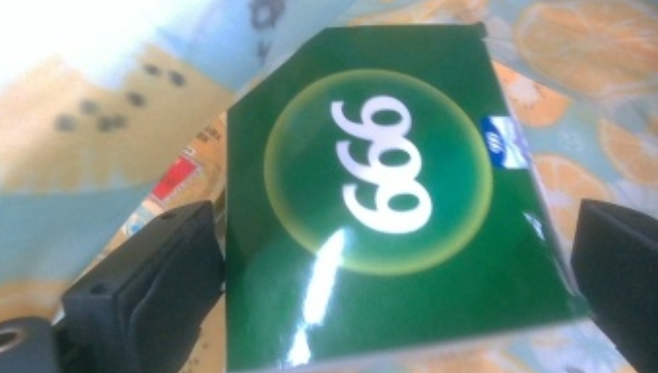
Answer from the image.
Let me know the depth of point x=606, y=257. 7.7 cm.
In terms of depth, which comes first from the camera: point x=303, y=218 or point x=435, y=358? Point x=303, y=218.
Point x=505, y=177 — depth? 9.4 cm.
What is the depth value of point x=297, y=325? 7.6 cm.
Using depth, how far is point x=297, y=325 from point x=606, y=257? 6.0 cm.
